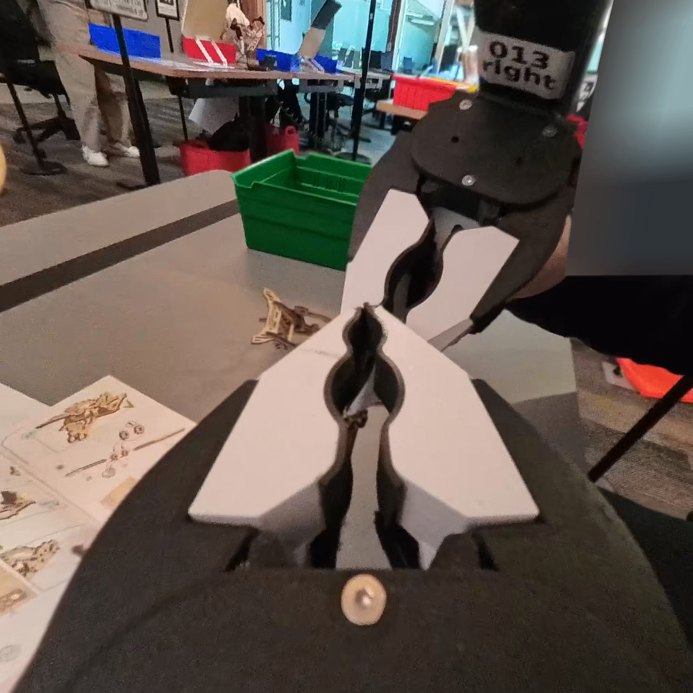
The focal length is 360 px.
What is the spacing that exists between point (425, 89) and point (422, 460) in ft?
5.97

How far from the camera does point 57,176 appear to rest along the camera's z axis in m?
2.52

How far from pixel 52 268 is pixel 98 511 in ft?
1.15

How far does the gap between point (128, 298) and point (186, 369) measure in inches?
5.74

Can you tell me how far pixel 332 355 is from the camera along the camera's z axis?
105 mm

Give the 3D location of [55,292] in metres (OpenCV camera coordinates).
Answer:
(-0.318, -0.059, 0.417)

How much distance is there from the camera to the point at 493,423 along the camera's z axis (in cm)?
8.0

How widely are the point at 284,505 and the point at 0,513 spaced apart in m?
0.24

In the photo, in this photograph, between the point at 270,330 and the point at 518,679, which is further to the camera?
the point at 270,330

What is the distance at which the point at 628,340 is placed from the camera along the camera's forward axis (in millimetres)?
246

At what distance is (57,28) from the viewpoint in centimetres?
228.2

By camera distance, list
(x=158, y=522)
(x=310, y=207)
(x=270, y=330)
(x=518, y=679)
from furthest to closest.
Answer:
(x=310, y=207), (x=270, y=330), (x=158, y=522), (x=518, y=679)

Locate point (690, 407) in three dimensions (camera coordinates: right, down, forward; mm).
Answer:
(1456, 257, 1439)

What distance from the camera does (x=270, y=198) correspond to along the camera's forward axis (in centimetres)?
48.5

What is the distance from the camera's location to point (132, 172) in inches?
108.19

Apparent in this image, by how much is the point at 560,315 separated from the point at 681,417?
1671mm

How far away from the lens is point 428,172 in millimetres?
162

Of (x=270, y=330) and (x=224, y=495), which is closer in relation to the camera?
(x=224, y=495)

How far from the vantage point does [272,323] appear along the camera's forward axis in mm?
335

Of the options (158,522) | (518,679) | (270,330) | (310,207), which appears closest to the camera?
(518,679)

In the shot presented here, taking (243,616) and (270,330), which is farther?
(270,330)

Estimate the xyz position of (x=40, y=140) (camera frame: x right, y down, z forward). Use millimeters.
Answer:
(-2215, -1497, 2777)

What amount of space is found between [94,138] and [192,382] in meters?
3.27
